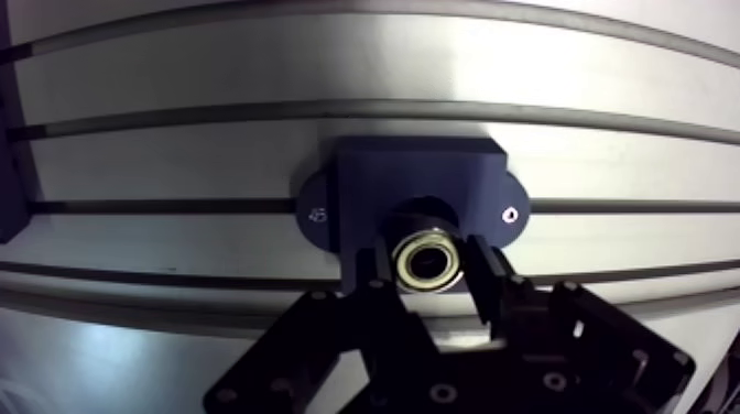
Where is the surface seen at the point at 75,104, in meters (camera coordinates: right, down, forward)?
(-0.153, -0.059, 0.190)

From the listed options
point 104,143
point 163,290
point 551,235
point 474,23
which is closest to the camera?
point 474,23

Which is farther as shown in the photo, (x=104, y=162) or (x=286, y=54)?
(x=104, y=162)

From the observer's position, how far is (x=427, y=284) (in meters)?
0.180

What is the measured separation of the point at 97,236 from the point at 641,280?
1.166ft

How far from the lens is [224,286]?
243 mm

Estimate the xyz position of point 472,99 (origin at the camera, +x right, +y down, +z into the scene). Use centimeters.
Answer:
(5.6, -5.3, 18.9)

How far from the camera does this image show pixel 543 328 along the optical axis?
0.334ft

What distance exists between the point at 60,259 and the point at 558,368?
290 mm

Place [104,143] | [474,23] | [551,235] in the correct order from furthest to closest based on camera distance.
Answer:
[551,235]
[104,143]
[474,23]

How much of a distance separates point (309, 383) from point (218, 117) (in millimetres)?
140

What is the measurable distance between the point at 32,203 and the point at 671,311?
0.453 metres

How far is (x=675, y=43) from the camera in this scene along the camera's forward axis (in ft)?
0.567

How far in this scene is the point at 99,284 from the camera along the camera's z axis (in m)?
0.245

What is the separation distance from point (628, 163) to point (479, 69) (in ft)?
0.344

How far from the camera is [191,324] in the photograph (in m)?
0.247

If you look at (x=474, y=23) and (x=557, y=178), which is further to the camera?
(x=557, y=178)

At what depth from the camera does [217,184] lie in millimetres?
210

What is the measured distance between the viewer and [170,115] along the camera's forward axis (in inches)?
7.87

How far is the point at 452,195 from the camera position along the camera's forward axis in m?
0.184

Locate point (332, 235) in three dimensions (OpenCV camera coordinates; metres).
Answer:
(-0.011, 0.012, 0.209)

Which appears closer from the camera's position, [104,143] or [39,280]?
[104,143]

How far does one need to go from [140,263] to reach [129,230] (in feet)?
0.076
